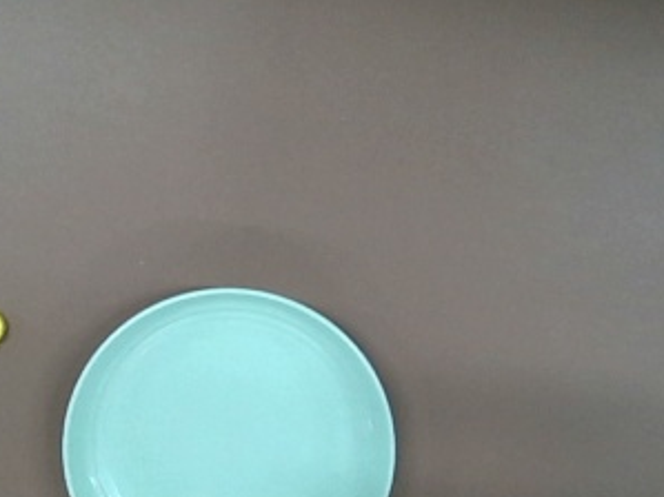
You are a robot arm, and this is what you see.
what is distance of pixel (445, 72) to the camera 20.9 in
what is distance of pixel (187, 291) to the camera 20.7 in
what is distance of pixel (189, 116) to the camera 20.4 in
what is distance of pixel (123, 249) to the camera 20.4 in
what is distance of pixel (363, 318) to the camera 21.0 in
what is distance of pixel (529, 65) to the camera 21.0 in
